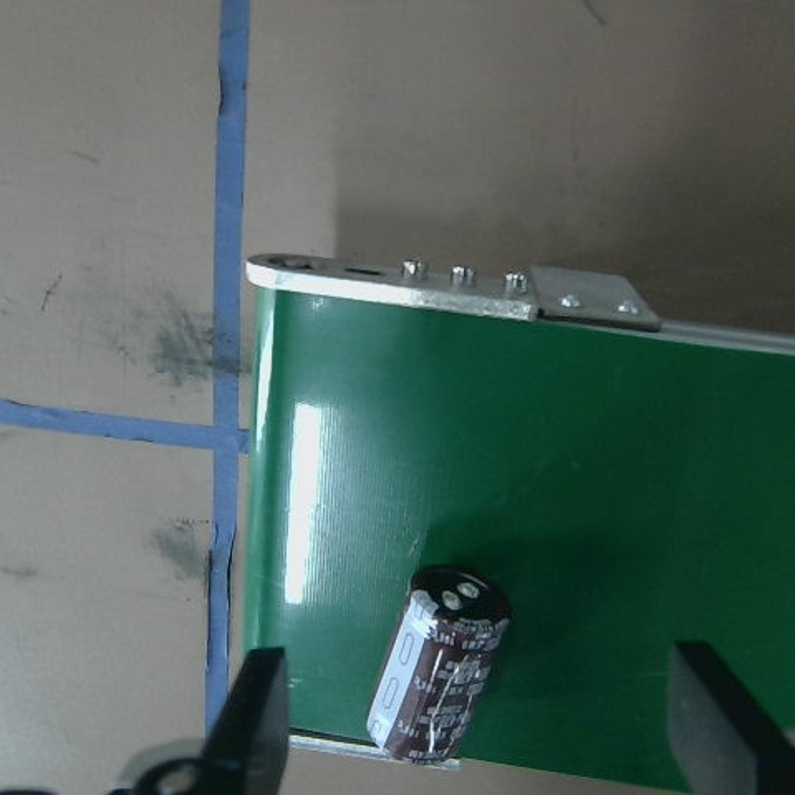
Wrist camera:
For a 4 centimeters opening, is the capacitor narrow enough? Yes.
How long is the capacitor in actual size? 6.2 centimeters.
